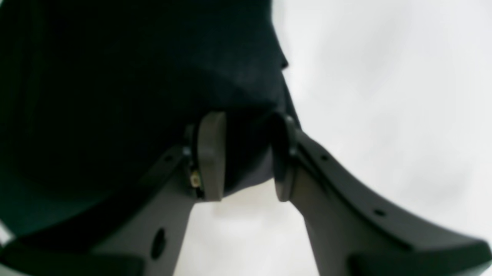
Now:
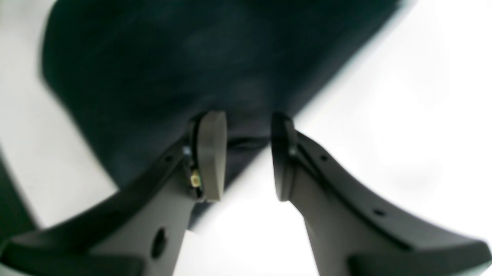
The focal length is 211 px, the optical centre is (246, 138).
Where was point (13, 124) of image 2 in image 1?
out of view
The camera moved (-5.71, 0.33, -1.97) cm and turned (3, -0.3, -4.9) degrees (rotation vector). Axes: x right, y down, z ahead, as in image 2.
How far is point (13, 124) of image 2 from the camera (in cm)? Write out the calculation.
Same point in image 1: out of view, so can't triangulate
Depth ~ 20.1 cm
